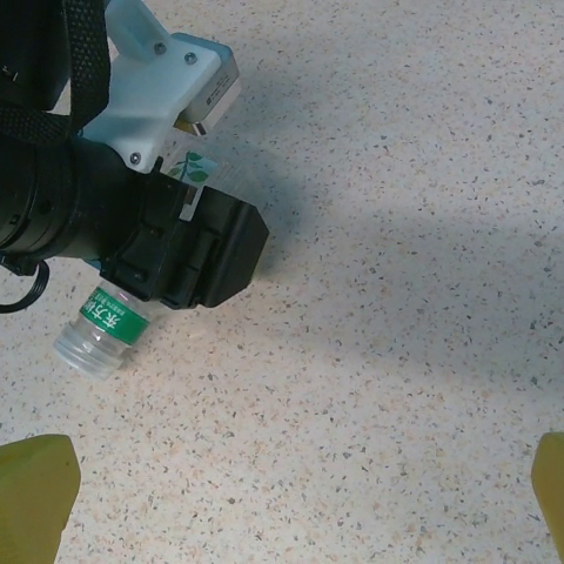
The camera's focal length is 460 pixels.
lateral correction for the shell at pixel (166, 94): left
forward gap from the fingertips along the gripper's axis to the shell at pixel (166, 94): 0.16 meters
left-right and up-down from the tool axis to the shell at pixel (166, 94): left 0.06 meters, then up 0.06 meters
